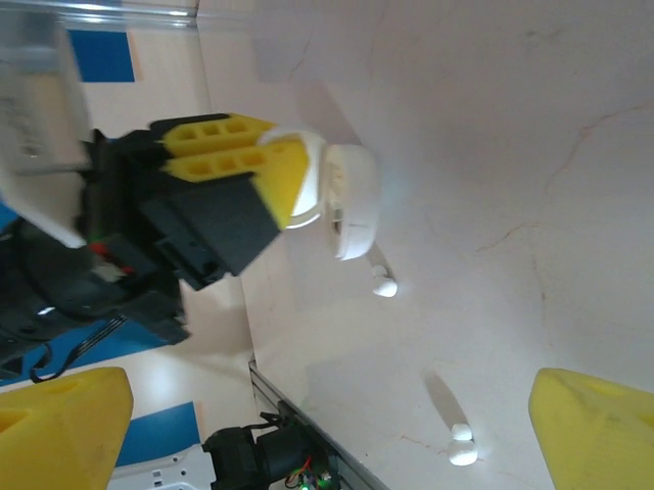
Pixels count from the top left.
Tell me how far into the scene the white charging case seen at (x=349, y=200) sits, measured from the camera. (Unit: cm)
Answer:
16.8
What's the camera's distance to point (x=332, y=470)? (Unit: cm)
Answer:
47.9
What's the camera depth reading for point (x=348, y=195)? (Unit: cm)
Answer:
16.8
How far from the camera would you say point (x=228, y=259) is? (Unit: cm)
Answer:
18.7
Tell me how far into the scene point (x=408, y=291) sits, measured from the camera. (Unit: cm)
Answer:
28.9
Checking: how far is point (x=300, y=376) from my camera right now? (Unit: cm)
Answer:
55.2
